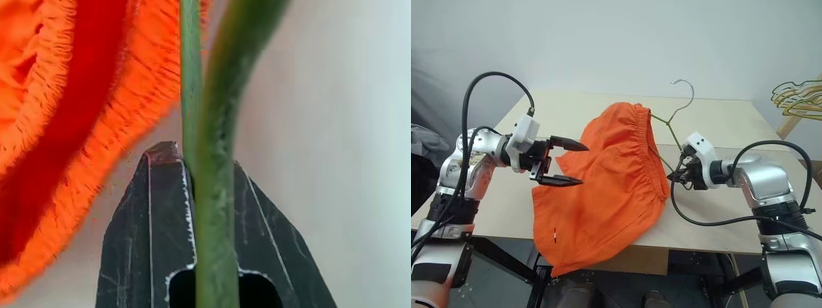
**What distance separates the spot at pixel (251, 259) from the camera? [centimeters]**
The depth is 6cm.

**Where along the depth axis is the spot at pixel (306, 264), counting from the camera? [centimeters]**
Close to 6cm.

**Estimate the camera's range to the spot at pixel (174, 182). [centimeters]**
About 7cm.

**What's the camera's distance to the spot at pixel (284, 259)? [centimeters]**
About 6cm from the camera.

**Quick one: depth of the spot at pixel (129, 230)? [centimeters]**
6cm, roughly.

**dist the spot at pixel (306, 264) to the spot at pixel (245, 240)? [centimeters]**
Around 1cm.

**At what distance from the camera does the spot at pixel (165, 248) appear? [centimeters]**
Approximately 6cm.

